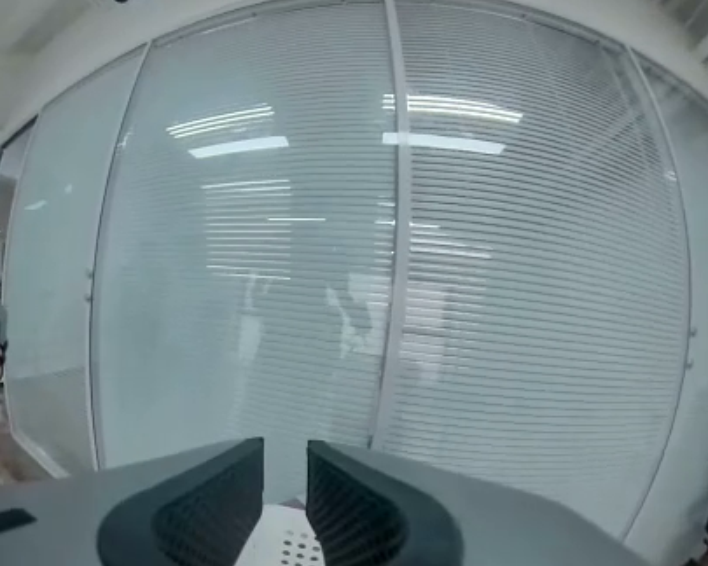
> Please report the distance between the lens and point [518, 247]. Tell me briefly.
Maybe 26.6 inches.
> What distance separates point [408, 427] from the camera? Tell me briefly.
25.6 inches from the camera.
> Distance of point [221, 311] from the lens? Tell me briefly.
I'd estimate 27.9 inches.
> Tell me the distance between point [518, 247] and point [215, 437]. Tell me briefly.
Around 41.4 inches, point to point.
> What's the depth to point [215, 437]? Tell me briefly.
It's roughly 26.7 inches from the lens.
> how far away is point [532, 358] from the camera in this shot
Tell me briefly.
Depth: 25.7 inches.
